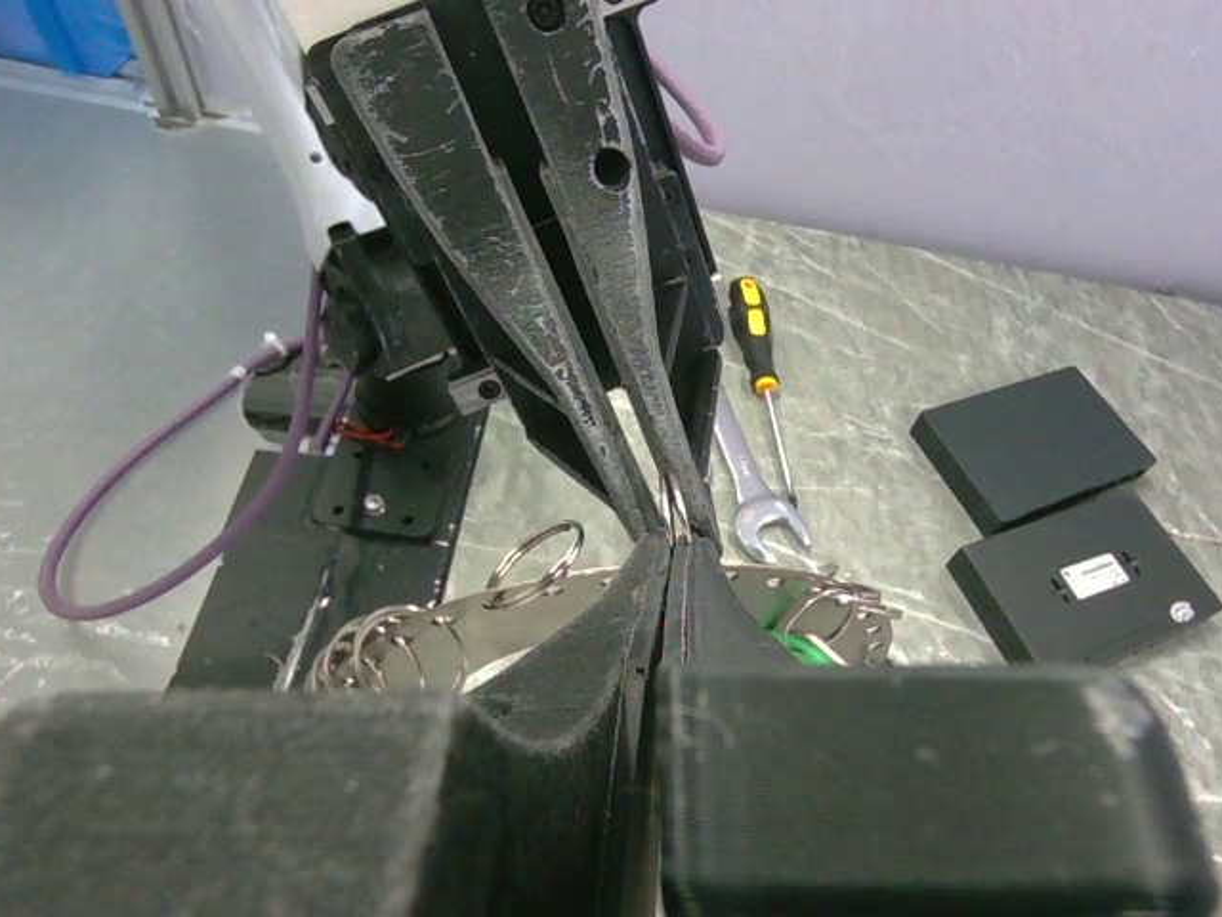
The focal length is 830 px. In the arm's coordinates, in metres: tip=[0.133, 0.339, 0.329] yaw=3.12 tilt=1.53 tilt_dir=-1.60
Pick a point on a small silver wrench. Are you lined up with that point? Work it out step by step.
Small silver wrench: pixel (764, 507)
Where the gripper would land if it went straight down: (571, 894)
Gap right in the picture ≈ 0.101 m
Gap up in the picture ≈ 0.230 m
Picture right, in the arm's axes = (cos(yaw), sin(yaw)) = (cos(3.12), sin(3.12)) = (-1.000, 0.022)
Picture up, in the arm's axes = (-sin(yaw), cos(yaw)) = (-0.022, -1.000)
Move = gap right × picture right + gap up × picture up = 0.101 × (-1.000, 0.022) + 0.230 × (-0.022, -1.000) = (-0.106, -0.228) m
New position = tip + move = (0.133, 0.339) + (-0.106, -0.228) = (0.027, 0.111) m
Distance to move = √((-0.106)² + (-0.228)²) = 0.251 m
Lined up (within 0.02 m)? 0.251 ≥ 0.02, so no
